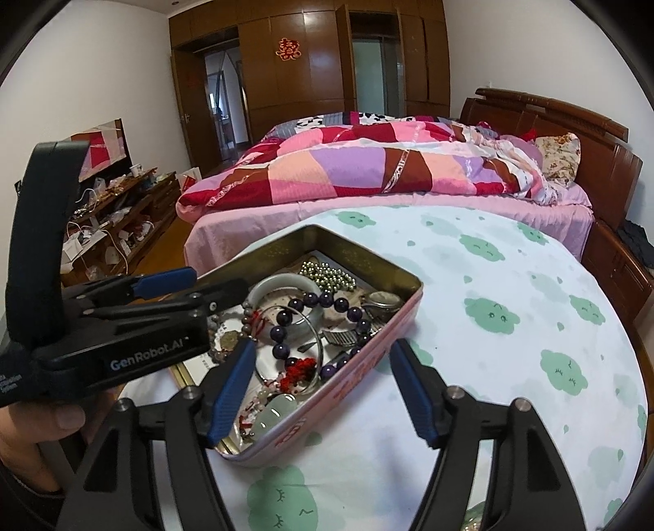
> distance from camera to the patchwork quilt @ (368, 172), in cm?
~76.0 cm
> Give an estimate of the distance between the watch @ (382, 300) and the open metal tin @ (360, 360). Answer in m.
~0.077 m
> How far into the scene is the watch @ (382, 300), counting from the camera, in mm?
~216 mm
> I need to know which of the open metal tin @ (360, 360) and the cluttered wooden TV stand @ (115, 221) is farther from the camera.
the cluttered wooden TV stand
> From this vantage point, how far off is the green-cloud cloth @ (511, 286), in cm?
~23.1 cm
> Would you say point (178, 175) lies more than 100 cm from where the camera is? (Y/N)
Y
